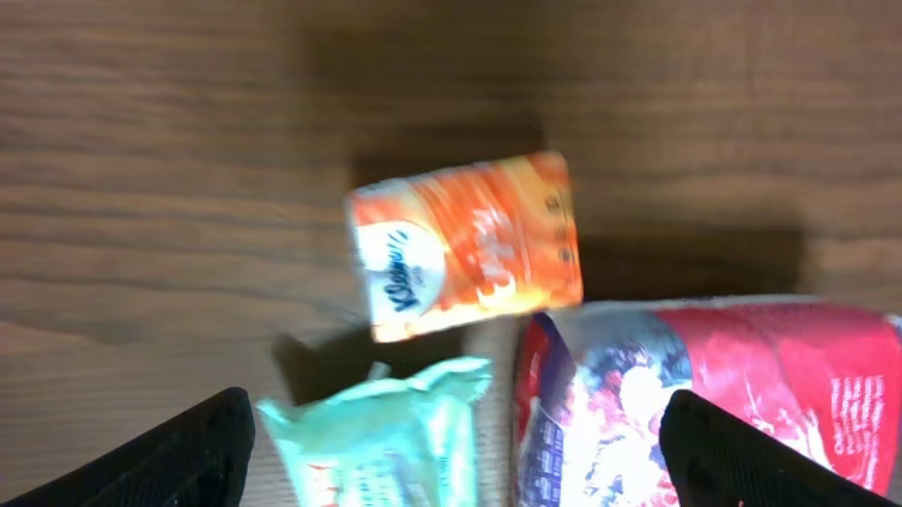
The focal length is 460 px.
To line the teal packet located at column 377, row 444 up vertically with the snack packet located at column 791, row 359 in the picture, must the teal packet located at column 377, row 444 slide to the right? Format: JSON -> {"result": "yes"}
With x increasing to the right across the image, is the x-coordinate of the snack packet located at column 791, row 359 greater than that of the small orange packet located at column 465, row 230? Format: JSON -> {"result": "yes"}
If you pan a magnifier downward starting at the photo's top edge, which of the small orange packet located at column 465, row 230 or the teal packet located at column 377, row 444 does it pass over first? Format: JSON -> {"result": "the small orange packet"}
